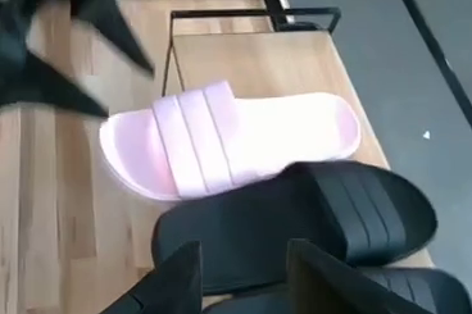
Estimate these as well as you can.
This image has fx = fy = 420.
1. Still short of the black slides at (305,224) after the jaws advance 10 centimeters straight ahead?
yes
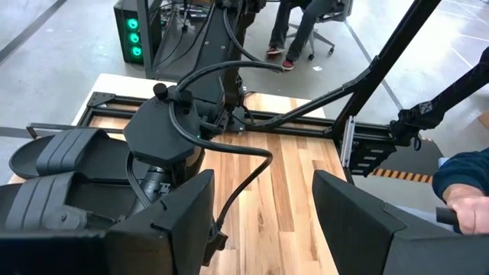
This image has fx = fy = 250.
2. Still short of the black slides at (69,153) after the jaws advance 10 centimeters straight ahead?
yes
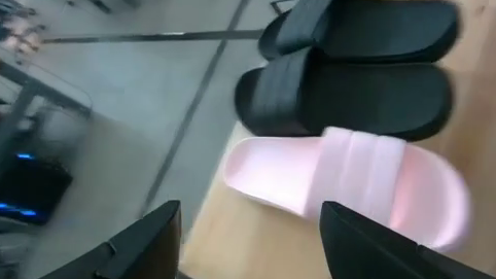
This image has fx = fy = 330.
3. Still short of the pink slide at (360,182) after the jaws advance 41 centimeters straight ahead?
no
